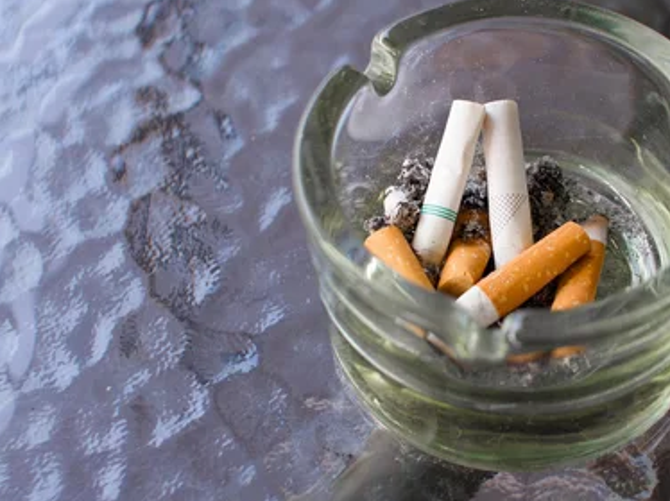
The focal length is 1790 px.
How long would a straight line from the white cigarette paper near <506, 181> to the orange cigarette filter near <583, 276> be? roughly 2.6 cm
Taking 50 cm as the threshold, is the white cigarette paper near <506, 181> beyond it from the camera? no
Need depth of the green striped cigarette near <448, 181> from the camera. roughly 36.0 cm
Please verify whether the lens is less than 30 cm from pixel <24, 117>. no
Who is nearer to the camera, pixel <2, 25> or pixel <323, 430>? pixel <323, 430>
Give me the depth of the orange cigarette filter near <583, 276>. roughly 35.0 cm
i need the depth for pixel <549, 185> roughly 37.3 cm
